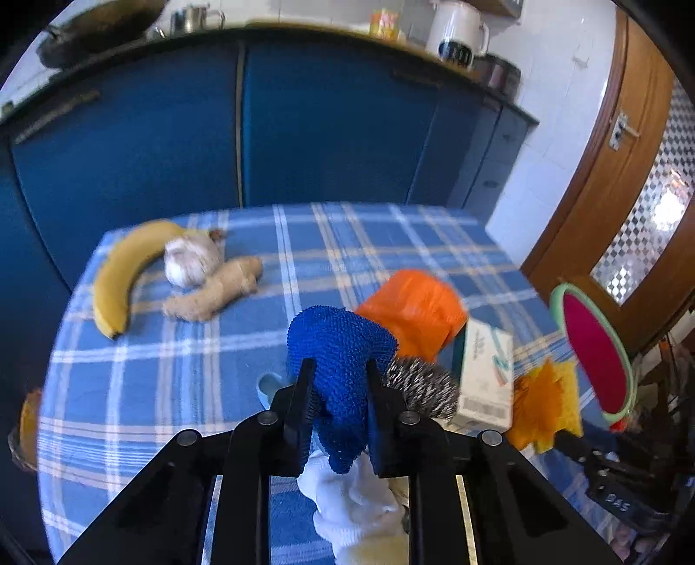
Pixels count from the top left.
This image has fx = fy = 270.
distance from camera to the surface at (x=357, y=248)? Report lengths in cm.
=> roughly 27.7 centimetres
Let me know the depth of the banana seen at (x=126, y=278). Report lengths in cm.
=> roughly 18.7 centimetres
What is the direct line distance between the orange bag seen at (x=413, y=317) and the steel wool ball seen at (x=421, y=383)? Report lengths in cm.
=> roughly 4.7 centimetres
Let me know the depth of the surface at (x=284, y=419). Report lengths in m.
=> roughly 0.074 metres
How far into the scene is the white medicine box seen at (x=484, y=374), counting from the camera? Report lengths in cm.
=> roughly 17.5 centimetres
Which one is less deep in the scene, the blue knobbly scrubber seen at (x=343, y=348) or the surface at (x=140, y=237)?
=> the blue knobbly scrubber seen at (x=343, y=348)
